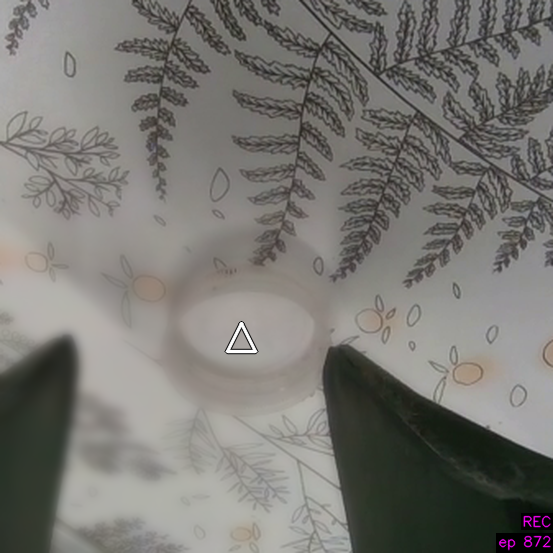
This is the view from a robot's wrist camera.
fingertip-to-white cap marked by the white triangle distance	22 millimetres
